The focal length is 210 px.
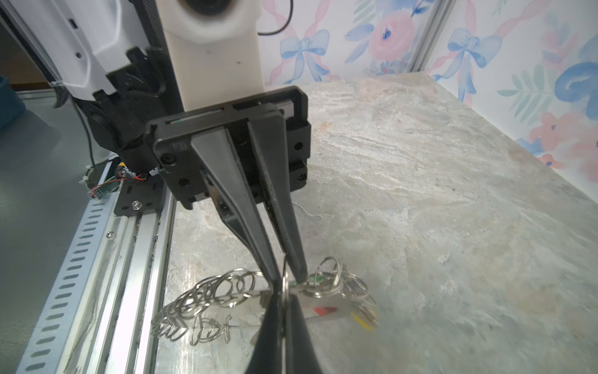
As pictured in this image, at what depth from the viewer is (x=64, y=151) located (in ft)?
1.373

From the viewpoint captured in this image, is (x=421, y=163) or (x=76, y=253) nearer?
(x=76, y=253)

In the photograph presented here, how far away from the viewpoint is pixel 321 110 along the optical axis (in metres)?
0.521

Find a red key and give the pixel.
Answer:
(323,311)

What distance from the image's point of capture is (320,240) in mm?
310

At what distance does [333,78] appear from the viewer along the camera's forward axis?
677 mm

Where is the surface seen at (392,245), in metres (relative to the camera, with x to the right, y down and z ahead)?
(0.160, 0.081, 0.306)

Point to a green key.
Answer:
(318, 278)

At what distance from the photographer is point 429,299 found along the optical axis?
0.263m

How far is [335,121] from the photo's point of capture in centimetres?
49.4

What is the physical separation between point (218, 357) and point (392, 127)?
0.509m

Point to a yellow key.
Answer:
[361,319]

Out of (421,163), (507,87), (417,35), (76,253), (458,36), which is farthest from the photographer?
(417,35)

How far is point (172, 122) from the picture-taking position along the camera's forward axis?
0.403 ft

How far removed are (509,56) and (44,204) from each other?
37.64 inches

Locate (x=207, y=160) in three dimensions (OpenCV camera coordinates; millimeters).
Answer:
(-37, -12, 105)

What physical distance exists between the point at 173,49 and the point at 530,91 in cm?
68.4

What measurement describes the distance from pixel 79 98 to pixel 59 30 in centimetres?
7.2

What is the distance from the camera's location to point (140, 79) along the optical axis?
7.76 inches

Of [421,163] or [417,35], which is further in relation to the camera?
[417,35]
